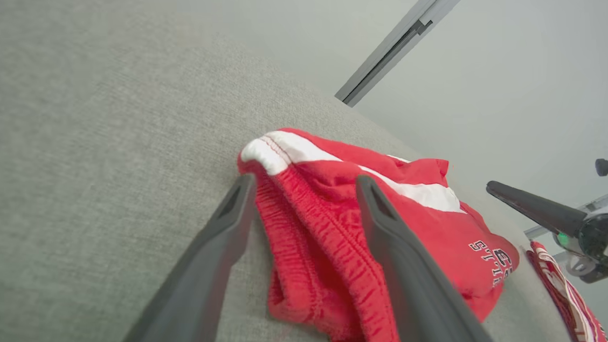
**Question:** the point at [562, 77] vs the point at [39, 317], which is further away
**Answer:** I think the point at [562, 77].

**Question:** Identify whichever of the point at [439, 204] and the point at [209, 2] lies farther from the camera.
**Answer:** The point at [209, 2], it's more distant.

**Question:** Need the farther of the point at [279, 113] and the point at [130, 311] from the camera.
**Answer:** the point at [279, 113]

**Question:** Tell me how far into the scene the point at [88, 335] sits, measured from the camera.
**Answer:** About 9.3 cm from the camera.

